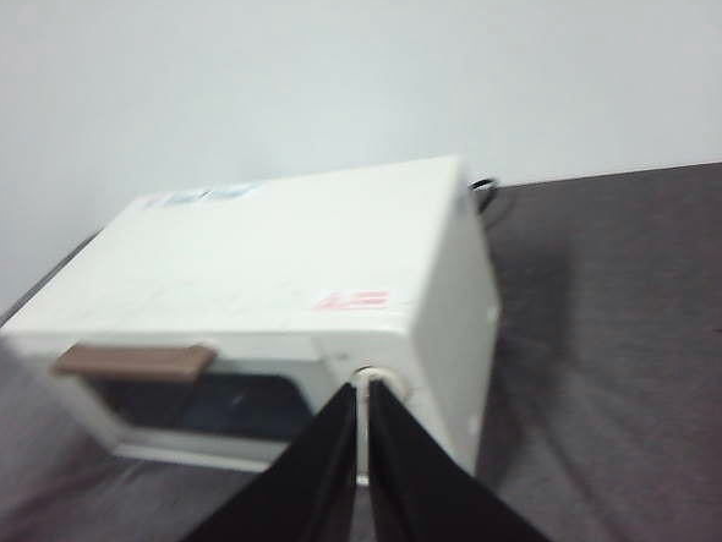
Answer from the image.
1. Depth to the oven at (290, 294), please. Use inches. Leave out the unit.
14.4
2. Depth to pixel (163, 333), please. Use inches. Leave out the unit.
15.1
3. Depth to pixel (266, 377), please. Use inches. Leave out the unit.
15.3
